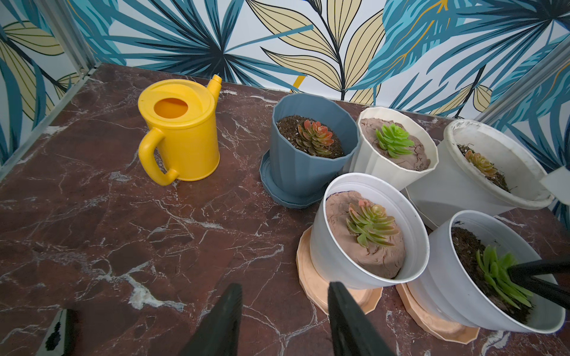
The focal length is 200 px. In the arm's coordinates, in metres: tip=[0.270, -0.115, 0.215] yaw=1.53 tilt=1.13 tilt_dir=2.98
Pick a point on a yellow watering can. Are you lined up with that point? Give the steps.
Yellow watering can: at (182, 135)
Where the gripper would land if it went straight down: (244, 319)
Offset right in the picture ≈ -0.113 m
Offset up in the picture ≈ 0.186 m
Picture right, in the arm's axes = (cos(yaw), sin(yaw)) = (cos(1.53), sin(1.53)) = (0.041, 0.999)
Picture up, in the arm's axes = (-sin(yaw), cos(yaw)) = (-0.999, 0.041)
Move = offset right × picture right + offset up × picture up = -0.113 × (0.041, 0.999) + 0.186 × (-0.999, 0.041) = (-0.190, -0.105) m
Goal = tip + move = (0.270, -0.115) + (-0.190, -0.105) = (0.080, -0.220) m
Distance to move = √((-0.190)² + (-0.105)²) = 0.217 m
Lined up (within 0.02 m)? 0.217 ≥ 0.02, so no
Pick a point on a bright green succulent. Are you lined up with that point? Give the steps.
Bright green succulent: at (496, 274)
Where the gripper would land if it went straight down: (244, 319)
Offset right in the picture ≈ 0.290 m
Offset up in the picture ≈ 0.039 m
Picture right, in the arm's axes = (cos(yaw), sin(yaw)) = (cos(1.53), sin(1.53)) = (0.041, 0.999)
Picture up, in the arm's axes = (-sin(yaw), cos(yaw)) = (-0.999, 0.041)
Move = offset right × picture right + offset up × picture up = 0.290 × (0.041, 0.999) + 0.039 × (-0.999, 0.041) = (-0.027, 0.291) m
Goal = tip + move = (0.270, -0.115) + (-0.027, 0.291) = (0.243, 0.176) m
Distance to move = √((-0.027)² + 0.291²) = 0.292 m
Lined up (within 0.02 m)? 0.292 ≥ 0.02, so no
